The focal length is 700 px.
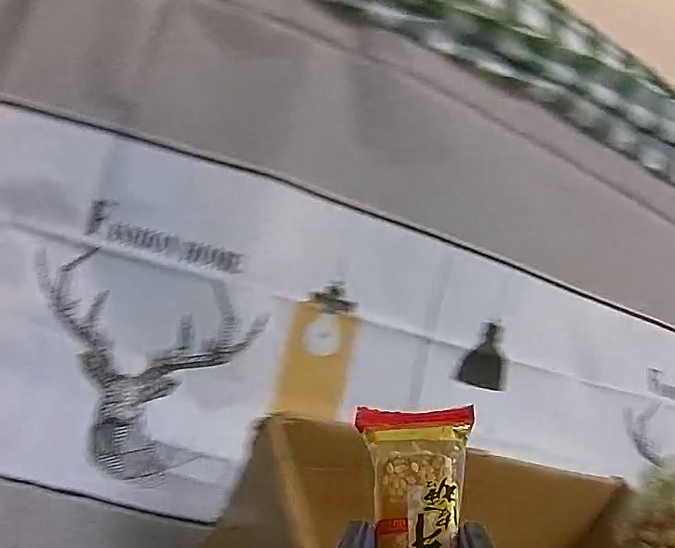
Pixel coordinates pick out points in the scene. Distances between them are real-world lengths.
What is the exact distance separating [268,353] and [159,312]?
0.319 feet

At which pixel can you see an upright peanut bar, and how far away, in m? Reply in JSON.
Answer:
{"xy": [417, 534], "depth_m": 0.133}

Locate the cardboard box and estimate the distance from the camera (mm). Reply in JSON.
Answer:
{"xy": [521, 504], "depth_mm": 432}

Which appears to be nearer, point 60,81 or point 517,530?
point 517,530

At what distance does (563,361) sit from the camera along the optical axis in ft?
2.263

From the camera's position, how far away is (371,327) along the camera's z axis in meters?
0.607

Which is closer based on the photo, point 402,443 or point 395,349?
point 402,443

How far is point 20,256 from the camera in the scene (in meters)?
0.499

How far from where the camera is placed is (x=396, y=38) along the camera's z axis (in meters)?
0.589

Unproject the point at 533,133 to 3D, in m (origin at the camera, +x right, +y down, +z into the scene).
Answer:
(0.191, -0.144, 0.662)

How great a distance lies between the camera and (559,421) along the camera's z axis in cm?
68.1

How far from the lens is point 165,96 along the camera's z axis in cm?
52.9

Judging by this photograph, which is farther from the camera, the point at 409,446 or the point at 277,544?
the point at 277,544

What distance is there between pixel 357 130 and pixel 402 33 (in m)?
0.098

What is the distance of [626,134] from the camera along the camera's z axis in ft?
2.319

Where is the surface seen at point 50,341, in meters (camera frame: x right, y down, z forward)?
(-0.223, 0.046, 0.503)

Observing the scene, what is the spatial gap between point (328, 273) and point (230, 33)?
8.61 inches

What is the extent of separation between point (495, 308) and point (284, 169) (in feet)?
0.809

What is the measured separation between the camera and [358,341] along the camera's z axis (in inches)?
23.73
